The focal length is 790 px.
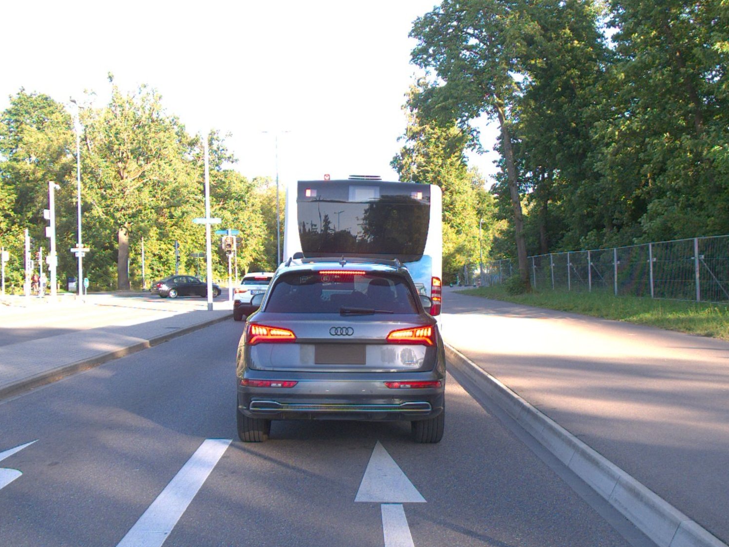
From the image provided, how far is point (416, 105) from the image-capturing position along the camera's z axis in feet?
141

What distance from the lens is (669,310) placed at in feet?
67.5

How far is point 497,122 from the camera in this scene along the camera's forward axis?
41.8 meters

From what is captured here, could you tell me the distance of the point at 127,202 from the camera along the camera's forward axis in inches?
2630

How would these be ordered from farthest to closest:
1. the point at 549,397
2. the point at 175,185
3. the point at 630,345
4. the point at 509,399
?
the point at 175,185, the point at 630,345, the point at 509,399, the point at 549,397

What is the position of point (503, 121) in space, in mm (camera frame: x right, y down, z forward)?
(6966, -7228, 39647)

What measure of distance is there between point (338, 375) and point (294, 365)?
38 cm

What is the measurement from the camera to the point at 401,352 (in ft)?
21.5

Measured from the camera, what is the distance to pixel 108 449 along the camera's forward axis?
6.89 metres

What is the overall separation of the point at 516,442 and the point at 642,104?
2440 centimetres

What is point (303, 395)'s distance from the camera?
6491mm

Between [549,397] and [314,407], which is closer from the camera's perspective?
[314,407]

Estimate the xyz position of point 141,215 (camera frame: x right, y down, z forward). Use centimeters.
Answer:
(-1913, -472, 6802)

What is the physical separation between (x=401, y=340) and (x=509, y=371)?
465 centimetres

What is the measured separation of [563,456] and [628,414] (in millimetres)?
1128

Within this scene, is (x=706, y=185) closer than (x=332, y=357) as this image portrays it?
No

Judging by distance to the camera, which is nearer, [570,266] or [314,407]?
[314,407]

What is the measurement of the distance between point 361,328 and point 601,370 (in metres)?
5.35

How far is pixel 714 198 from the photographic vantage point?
25.4 metres

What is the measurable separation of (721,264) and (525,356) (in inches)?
580

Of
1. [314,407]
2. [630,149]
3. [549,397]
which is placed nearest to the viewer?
[314,407]

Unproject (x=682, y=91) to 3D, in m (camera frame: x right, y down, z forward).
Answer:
(11.31, -6.16, 28.15)

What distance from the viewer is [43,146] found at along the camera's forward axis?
77.2m
